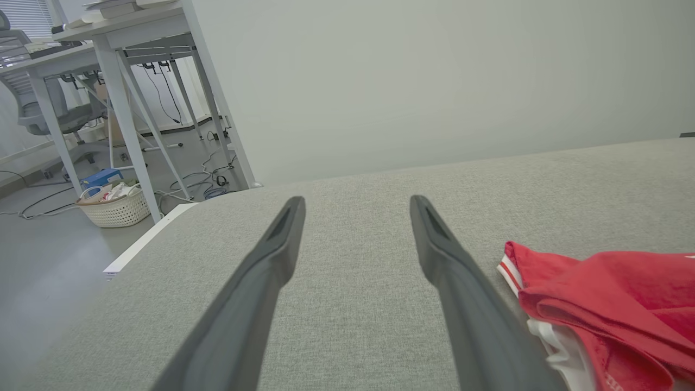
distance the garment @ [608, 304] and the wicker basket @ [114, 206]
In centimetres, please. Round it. 162 centimetres
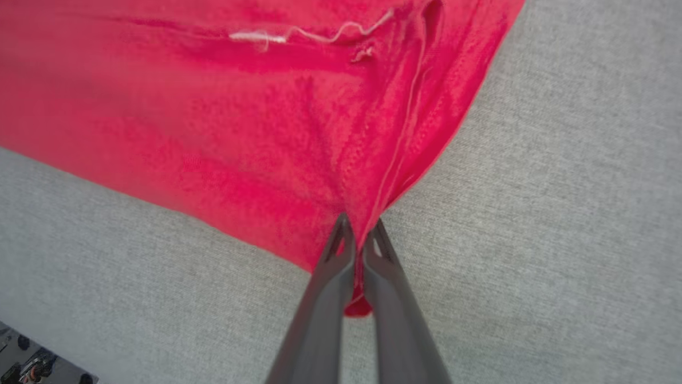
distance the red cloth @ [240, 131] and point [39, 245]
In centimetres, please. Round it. 15 centimetres
